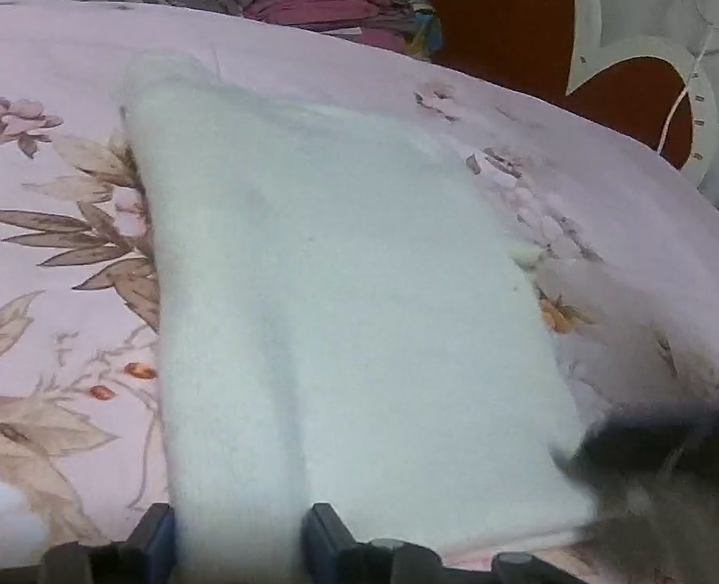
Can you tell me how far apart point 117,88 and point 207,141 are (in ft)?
0.344

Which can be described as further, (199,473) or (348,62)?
(348,62)

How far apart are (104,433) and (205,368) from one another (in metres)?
0.035

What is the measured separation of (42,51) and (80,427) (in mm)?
266

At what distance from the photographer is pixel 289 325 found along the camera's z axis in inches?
7.52

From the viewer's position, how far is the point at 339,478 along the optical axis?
6.38 inches

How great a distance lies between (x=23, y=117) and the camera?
23.4 cm

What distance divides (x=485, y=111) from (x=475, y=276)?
1.226ft

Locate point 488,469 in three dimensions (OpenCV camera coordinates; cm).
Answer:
(4.6, 6.0, 19.4)

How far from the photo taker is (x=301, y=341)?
0.190m

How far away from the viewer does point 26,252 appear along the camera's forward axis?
0.173 m

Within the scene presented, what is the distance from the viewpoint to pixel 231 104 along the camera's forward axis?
0.886ft

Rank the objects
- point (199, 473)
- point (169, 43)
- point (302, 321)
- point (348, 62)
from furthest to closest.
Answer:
point (348, 62) → point (169, 43) → point (302, 321) → point (199, 473)

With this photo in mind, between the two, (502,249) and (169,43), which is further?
(169,43)

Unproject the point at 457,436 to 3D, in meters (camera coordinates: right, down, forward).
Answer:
(0.035, 0.049, 0.197)

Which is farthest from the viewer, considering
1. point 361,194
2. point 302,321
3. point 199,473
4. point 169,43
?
point 169,43

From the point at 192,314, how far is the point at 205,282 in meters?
0.014

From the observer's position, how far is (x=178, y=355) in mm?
161

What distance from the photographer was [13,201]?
0.619ft

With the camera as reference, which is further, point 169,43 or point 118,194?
point 169,43

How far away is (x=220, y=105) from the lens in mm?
264

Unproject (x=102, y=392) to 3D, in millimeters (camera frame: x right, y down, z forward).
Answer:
(-70, 27, 147)

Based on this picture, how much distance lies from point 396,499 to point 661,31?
132.7cm
